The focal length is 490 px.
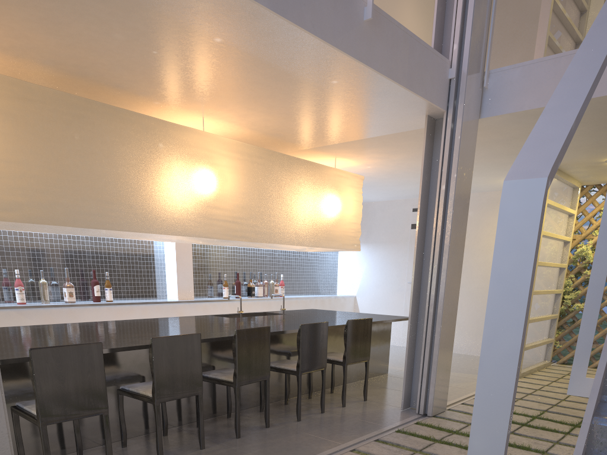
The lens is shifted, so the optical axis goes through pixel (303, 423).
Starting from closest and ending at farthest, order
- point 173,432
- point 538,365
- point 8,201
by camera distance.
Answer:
1. point 8,201
2. point 173,432
3. point 538,365

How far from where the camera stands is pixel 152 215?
192 centimetres

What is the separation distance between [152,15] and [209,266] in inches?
92.3

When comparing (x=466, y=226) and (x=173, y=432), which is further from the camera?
(x=466, y=226)

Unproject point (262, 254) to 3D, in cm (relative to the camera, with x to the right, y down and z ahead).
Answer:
(-33, -136, 391)

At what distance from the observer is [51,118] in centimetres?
159

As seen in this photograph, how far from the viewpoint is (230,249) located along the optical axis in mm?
3666

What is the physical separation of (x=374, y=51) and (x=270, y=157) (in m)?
0.89

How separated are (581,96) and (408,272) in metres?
4.12

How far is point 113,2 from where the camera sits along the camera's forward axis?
3.85 feet

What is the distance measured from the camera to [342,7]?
137cm

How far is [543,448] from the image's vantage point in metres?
1.85

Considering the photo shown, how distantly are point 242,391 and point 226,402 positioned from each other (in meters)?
0.10

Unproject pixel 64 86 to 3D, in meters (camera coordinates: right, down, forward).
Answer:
(-0.84, -1.19, 1.73)

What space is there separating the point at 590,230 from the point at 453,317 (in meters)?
2.03

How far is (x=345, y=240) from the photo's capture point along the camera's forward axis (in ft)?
9.37

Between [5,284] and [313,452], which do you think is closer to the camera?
[313,452]

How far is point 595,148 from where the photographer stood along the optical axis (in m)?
2.38

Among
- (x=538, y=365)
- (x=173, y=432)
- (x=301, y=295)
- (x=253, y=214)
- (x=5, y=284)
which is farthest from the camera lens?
(x=301, y=295)

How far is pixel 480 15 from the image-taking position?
1802 millimetres

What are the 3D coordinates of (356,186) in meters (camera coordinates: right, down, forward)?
(0.31, -1.38, 2.83)

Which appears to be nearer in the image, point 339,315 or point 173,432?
point 173,432

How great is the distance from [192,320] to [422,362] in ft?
3.82
